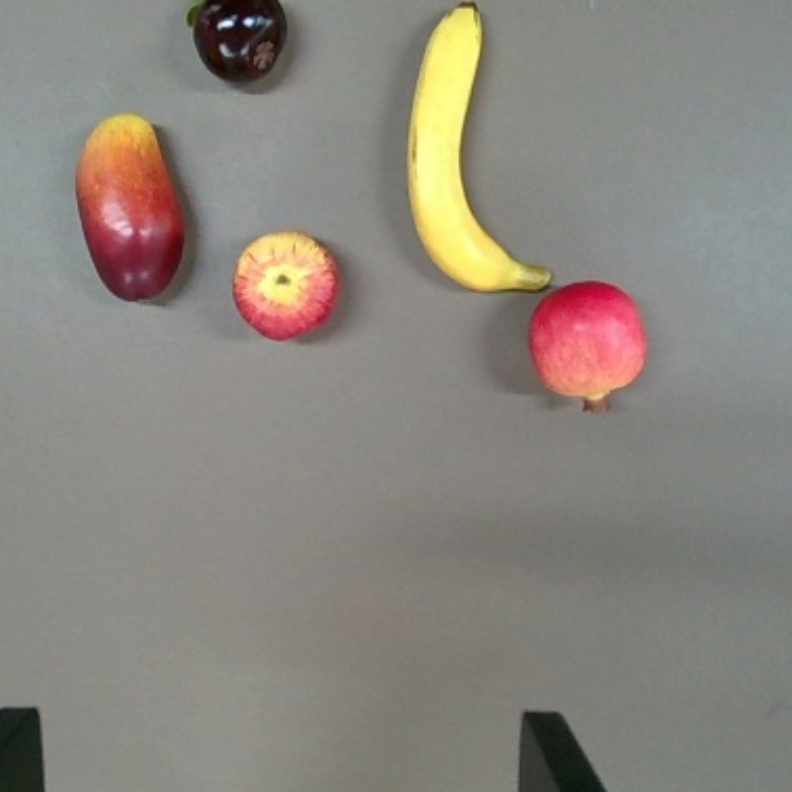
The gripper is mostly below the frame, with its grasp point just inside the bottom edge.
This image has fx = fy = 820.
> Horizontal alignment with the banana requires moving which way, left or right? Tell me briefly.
The banana? right.
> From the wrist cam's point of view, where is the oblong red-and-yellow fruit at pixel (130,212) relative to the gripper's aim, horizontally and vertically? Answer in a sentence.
Jog 4.8 in left and 7.2 in up.
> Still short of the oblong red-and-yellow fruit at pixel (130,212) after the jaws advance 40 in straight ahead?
No.
